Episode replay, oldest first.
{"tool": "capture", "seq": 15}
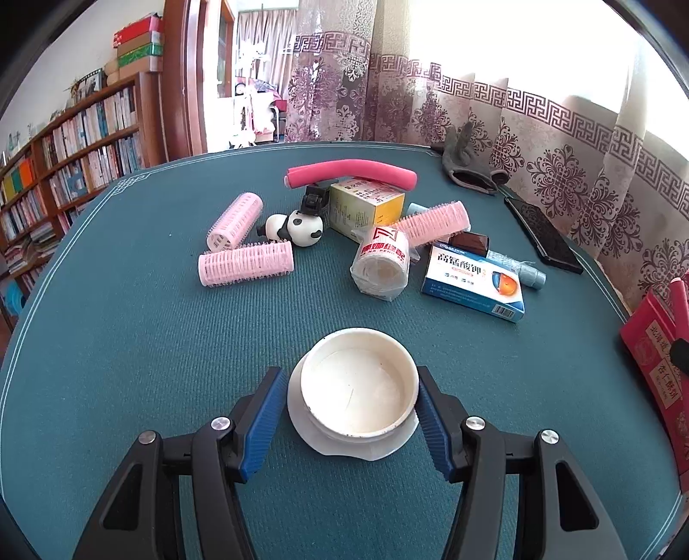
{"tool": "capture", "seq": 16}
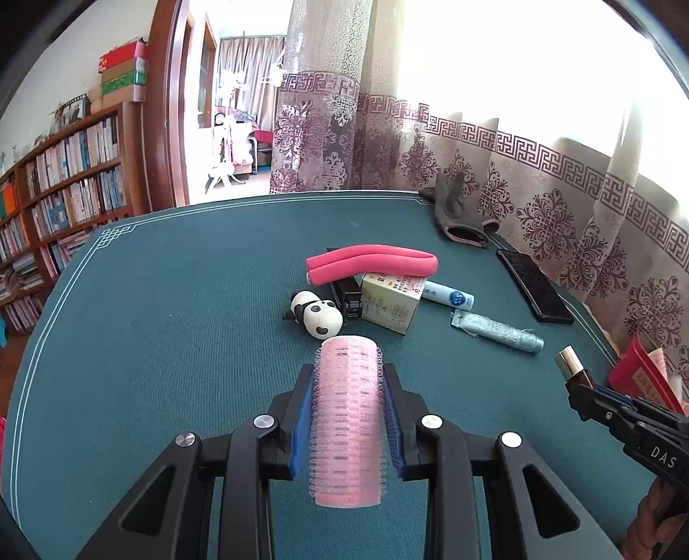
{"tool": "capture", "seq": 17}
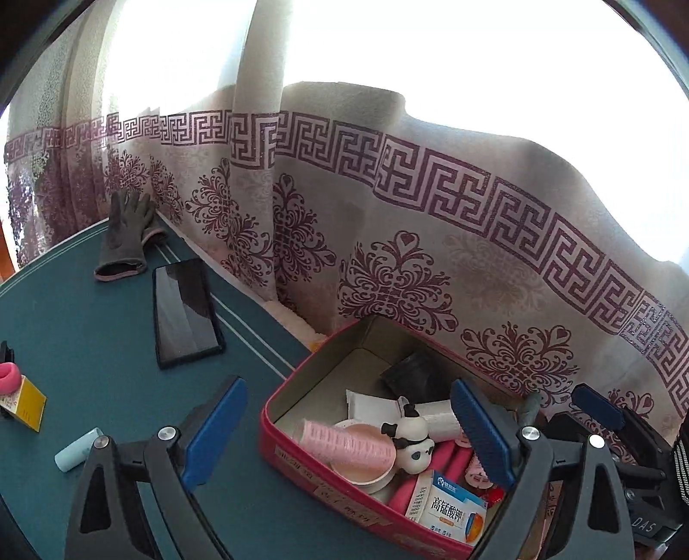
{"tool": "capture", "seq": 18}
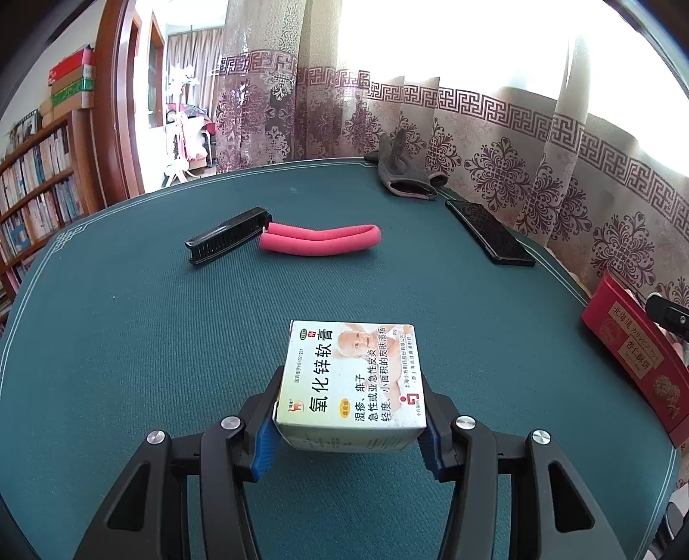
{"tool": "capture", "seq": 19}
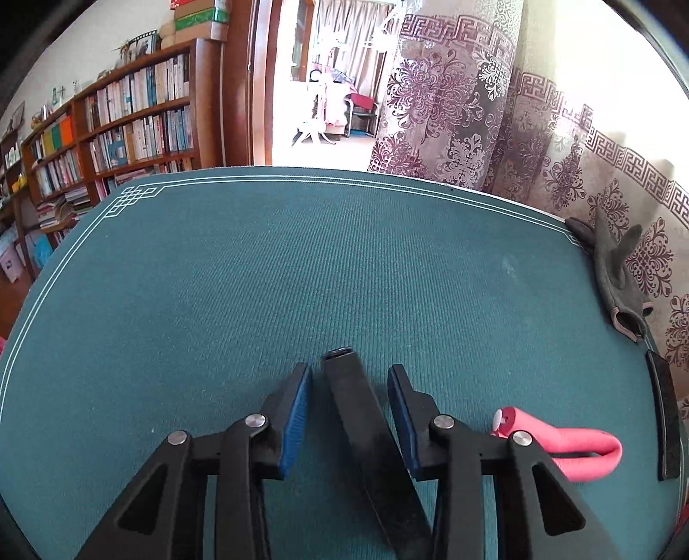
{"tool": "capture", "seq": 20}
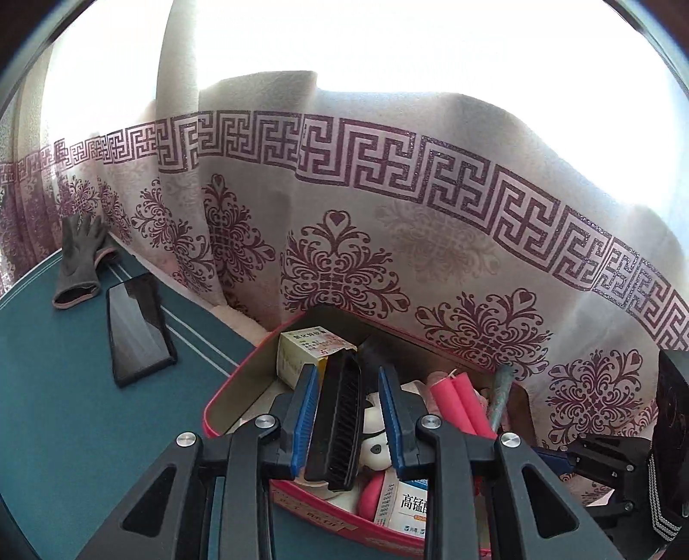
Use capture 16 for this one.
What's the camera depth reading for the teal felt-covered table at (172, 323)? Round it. 21 cm
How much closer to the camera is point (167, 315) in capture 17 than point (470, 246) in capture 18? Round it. 5 cm
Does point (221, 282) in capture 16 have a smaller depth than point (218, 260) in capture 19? no
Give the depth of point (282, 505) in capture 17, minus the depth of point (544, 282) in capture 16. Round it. -17 cm
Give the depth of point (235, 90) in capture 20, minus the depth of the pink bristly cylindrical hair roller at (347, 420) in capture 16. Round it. 8 cm
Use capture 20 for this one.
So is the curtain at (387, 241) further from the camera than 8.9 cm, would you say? yes
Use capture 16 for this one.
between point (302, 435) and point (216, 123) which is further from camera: point (216, 123)
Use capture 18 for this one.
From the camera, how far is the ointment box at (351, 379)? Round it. 9 cm
